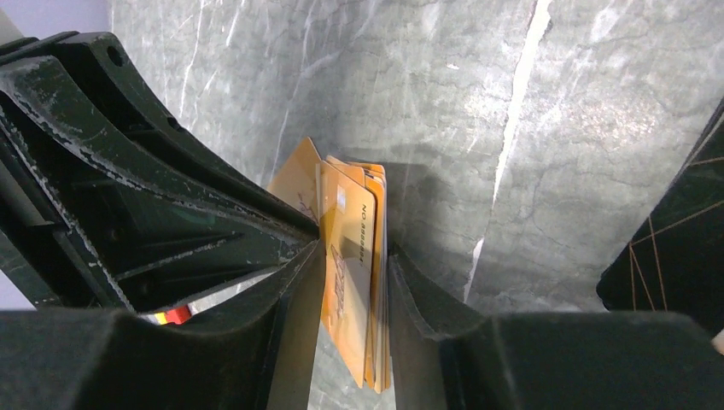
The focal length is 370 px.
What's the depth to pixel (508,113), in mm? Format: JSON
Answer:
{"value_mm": 112}
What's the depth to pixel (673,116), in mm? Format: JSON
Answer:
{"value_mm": 84}
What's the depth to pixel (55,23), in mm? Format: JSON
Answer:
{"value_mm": 419}
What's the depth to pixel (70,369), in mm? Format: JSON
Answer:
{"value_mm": 30}
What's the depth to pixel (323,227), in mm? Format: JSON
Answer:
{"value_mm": 173}
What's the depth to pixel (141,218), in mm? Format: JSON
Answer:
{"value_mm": 144}
